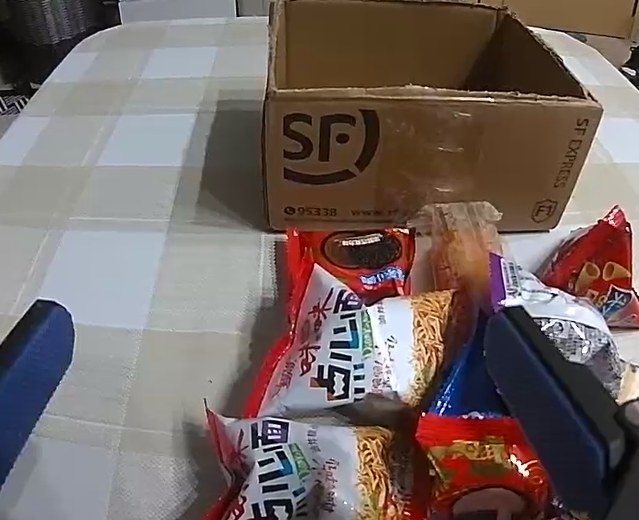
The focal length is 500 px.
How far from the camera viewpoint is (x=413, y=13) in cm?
39.6

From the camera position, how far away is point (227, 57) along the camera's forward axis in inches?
21.92

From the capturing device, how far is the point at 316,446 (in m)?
0.181

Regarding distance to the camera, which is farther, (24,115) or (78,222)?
(24,115)

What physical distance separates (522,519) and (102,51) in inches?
25.89

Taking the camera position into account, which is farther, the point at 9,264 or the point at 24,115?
the point at 24,115

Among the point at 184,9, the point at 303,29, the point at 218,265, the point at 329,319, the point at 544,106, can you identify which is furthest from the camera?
the point at 184,9

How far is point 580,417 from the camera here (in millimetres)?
74

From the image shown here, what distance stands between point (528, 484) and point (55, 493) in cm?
21.6

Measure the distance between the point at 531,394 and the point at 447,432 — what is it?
97 mm

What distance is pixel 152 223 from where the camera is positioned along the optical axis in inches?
13.93

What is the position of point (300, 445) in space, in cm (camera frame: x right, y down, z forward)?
(-0.6, 7.2, 18.1)

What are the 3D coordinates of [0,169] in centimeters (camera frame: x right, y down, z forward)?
(-29.6, -7.3, 38.7)

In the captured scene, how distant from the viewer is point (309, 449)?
0.589 ft

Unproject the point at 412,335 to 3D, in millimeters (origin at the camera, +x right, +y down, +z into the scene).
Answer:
(42, 35, 221)

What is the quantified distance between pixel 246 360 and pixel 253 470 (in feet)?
0.361

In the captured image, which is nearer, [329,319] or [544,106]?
[329,319]

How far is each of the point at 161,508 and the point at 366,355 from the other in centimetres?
12.5

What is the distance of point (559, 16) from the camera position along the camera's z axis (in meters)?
2.051

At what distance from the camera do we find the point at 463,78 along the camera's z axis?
43.8 cm

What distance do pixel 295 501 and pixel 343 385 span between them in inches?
2.26

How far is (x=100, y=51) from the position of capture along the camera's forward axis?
1.852 ft

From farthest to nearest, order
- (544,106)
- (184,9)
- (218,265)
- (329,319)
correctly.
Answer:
(184,9), (218,265), (544,106), (329,319)
